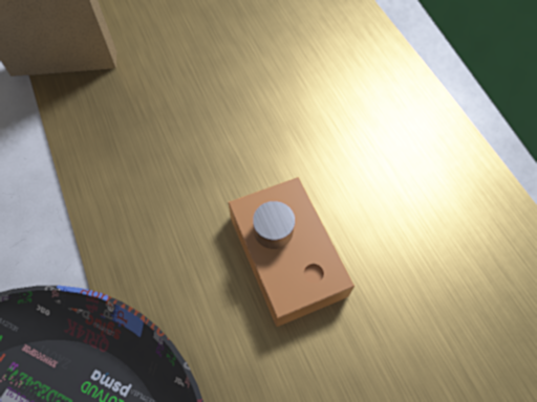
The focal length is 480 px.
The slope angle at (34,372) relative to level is 0 deg.
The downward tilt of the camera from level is 63 deg.
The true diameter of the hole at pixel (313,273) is 0.01 metres.
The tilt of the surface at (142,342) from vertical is 46 deg.
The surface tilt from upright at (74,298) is 35 deg.
